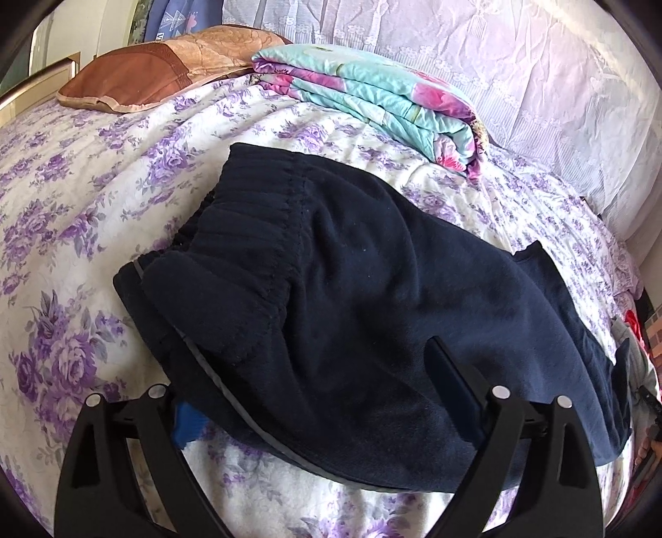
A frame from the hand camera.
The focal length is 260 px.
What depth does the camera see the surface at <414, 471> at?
7.6 centimeters
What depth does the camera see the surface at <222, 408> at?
7.1 centimeters
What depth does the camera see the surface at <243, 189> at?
11.0 centimeters
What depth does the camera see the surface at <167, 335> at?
8.0 centimeters
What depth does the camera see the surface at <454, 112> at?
29.4 centimeters
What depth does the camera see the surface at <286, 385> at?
8.1 centimeters
